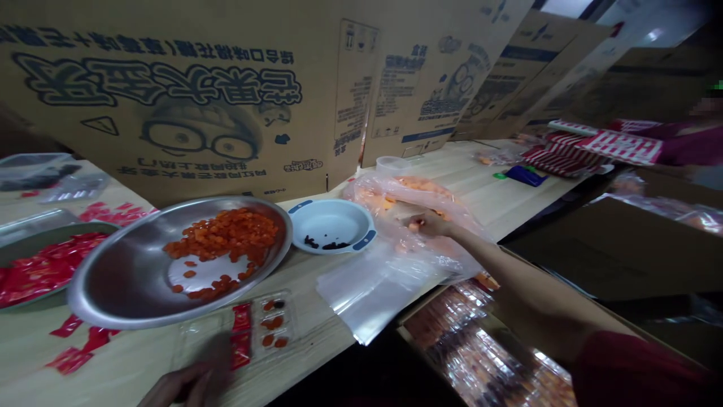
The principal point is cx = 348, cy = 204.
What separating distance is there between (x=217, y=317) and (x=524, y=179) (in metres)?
1.33

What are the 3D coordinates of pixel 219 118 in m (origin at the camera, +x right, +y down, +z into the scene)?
(-0.253, -0.225, 0.350)

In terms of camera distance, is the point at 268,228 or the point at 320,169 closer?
the point at 268,228

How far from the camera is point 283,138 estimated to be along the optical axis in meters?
0.44

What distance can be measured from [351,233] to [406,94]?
0.72 m

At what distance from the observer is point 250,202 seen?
0.50 meters

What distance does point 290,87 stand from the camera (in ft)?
1.15

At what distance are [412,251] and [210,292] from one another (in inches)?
18.38

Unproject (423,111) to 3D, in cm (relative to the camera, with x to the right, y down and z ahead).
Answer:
(33.7, -55.7, 80.4)

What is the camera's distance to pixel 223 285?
0.39m

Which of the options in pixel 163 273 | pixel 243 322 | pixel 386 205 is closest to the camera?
pixel 243 322

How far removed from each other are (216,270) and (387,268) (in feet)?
1.36

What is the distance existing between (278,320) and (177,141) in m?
0.51

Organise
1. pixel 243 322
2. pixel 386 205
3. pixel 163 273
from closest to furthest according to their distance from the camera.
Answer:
pixel 243 322 < pixel 163 273 < pixel 386 205

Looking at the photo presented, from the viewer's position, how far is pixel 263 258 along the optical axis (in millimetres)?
452

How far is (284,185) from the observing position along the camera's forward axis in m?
0.58

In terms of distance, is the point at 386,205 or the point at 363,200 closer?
the point at 363,200

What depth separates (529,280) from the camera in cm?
27.9

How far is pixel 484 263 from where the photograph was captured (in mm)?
343

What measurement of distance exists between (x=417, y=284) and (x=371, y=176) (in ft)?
1.29

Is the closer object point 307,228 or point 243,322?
point 243,322

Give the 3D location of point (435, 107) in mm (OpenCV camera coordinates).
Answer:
(392, -586, 809)

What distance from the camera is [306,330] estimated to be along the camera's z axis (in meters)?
0.34
